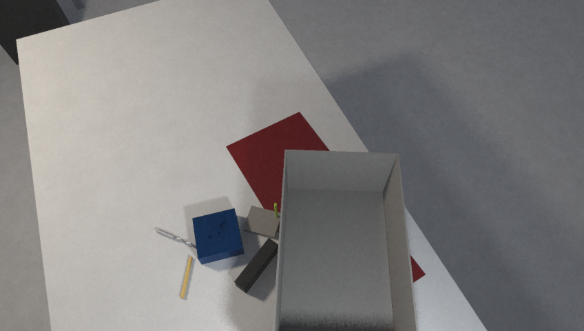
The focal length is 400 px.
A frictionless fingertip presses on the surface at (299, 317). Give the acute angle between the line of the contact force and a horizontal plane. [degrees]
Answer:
90°
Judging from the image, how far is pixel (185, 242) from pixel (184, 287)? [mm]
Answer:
93 mm
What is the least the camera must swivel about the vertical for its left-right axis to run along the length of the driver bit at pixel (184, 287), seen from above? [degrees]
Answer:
86°
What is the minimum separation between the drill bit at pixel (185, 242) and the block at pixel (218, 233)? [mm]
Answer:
5 mm
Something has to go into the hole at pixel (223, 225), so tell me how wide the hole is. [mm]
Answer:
17 mm
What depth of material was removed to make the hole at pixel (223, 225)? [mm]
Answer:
5 mm
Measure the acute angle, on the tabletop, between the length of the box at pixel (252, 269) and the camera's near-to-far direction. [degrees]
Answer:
37°
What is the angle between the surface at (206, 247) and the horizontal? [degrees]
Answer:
0°
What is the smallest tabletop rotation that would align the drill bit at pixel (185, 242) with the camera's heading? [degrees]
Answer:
66°
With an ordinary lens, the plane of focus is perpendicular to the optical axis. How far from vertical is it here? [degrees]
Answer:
58°
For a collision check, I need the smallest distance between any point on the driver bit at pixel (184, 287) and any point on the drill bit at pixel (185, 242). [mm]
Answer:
19 mm
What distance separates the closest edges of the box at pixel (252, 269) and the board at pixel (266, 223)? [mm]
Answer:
11 mm
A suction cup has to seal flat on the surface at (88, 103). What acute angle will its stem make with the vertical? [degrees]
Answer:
0°
